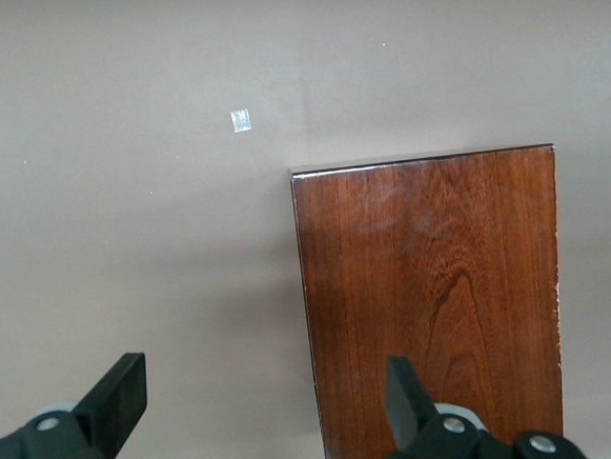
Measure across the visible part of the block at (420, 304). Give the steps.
Physical span ≈ 25.4 cm
Edge pixels: (307, 316), (556, 291)
Span in pixels = √((556 - 307)² + (316 - 291)²) = 250 px
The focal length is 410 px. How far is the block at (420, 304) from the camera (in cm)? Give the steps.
Depth = focal length · physical span / span in pixels = 410 · 25.4 / 250 = 41.7 cm
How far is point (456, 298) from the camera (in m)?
0.406
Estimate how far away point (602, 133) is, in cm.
60.4
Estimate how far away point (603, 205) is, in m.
0.617
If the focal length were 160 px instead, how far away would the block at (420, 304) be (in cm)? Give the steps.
Depth = focal length · physical span / span in pixels = 160 · 25.4 / 250 = 16.3 cm
